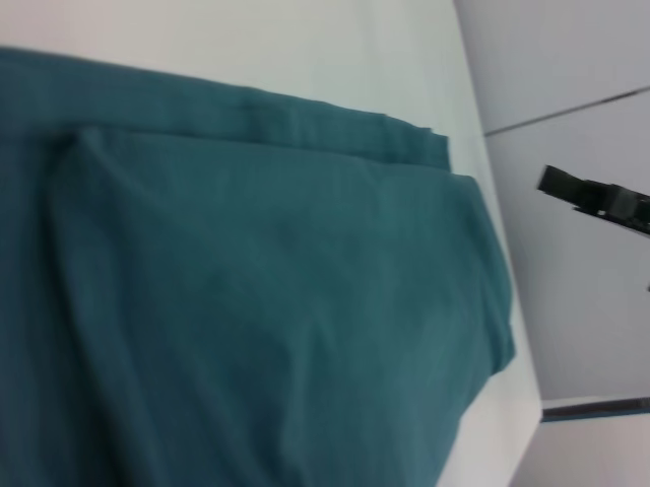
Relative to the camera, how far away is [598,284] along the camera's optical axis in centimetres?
82.6

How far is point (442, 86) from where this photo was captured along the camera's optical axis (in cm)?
68.0

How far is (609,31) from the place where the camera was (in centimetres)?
81.1

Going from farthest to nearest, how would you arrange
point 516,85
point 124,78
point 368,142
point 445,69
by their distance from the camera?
point 516,85 → point 445,69 → point 368,142 → point 124,78

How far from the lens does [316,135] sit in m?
0.315

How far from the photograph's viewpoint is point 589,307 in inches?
32.77

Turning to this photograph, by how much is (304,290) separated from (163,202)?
7.7cm

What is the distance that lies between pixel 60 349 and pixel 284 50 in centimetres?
21.9

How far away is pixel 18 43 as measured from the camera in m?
0.170

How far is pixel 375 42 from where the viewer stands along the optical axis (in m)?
0.485

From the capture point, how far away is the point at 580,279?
0.836 metres

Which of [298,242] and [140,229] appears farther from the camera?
[298,242]

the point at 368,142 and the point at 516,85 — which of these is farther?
the point at 516,85

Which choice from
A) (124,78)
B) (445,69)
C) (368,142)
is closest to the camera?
(124,78)

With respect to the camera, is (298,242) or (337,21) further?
(337,21)

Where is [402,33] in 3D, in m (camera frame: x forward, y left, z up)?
(0.570, -0.077, 0.197)

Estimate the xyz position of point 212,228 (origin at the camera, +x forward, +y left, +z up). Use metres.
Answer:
(0.207, 0.035, 0.006)

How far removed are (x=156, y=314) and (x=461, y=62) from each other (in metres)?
0.731

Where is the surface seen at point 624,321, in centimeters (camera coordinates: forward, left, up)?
(81.6, -39.9, -9.6)

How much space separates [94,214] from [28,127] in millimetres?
28

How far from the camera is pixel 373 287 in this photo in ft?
0.985

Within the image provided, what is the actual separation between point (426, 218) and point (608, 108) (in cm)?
54.9

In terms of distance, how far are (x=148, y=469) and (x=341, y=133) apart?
0.219m
